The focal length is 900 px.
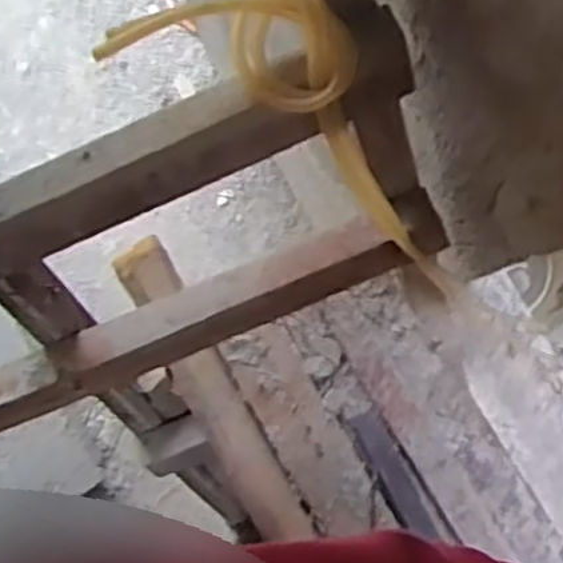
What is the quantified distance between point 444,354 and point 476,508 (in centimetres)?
15.9

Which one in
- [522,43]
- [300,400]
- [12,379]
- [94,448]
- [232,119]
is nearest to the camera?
[522,43]

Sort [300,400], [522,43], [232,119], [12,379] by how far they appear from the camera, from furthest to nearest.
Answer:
[300,400]
[12,379]
[232,119]
[522,43]

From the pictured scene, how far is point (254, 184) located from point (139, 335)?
54.50 inches

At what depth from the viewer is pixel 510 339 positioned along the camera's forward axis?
1.440 metres

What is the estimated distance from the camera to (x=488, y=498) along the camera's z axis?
0.922 metres

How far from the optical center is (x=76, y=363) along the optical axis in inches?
30.18

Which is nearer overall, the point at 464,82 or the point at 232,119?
the point at 232,119

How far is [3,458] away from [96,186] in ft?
3.322

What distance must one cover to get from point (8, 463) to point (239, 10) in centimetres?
112.2

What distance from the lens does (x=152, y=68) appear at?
7.193ft

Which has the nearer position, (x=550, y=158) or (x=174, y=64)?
(x=550, y=158)

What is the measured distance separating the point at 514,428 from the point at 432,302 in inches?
21.32

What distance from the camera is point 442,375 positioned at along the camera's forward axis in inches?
36.94

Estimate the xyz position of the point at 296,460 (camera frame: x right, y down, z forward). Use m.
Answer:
(0.015, 0.181, 0.920)

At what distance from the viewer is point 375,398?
0.930m

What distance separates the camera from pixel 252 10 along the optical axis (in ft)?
1.864

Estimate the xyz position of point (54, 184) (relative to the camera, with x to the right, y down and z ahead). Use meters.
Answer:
(-0.149, -0.063, 0.582)

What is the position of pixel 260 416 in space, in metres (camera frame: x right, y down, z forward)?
(-0.021, 0.137, 0.923)

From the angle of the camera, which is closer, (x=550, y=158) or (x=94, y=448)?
(x=550, y=158)

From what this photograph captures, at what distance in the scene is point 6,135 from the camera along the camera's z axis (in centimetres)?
210.6

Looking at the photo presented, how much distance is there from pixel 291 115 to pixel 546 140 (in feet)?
0.528

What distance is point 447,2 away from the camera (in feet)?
1.975
